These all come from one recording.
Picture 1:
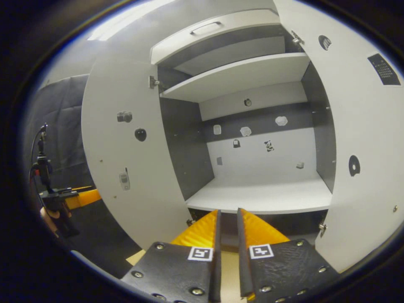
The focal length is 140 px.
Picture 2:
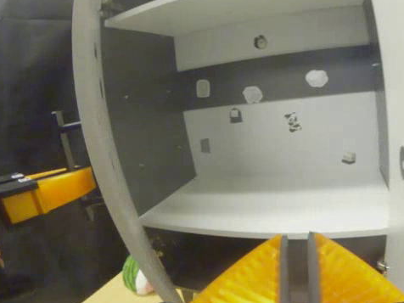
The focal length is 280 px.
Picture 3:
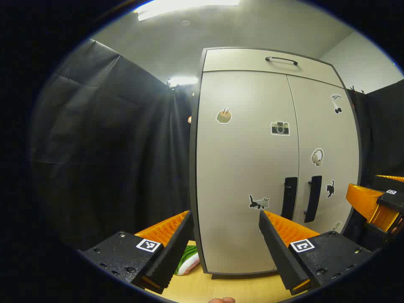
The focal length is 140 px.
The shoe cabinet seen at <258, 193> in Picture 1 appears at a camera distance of 41.6 cm.
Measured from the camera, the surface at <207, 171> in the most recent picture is 30.2 cm away.
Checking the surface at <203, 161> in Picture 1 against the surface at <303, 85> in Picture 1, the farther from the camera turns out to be the surface at <203, 161> in Picture 1.
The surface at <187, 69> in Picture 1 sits 56.0 cm from the camera.
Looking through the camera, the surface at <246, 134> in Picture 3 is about 28.9 cm away.
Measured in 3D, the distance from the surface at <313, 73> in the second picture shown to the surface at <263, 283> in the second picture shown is 59.4 cm.
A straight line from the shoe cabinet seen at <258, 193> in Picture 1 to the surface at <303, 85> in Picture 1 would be 51.9 cm long.
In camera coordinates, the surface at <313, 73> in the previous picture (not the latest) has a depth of 57.1 cm.
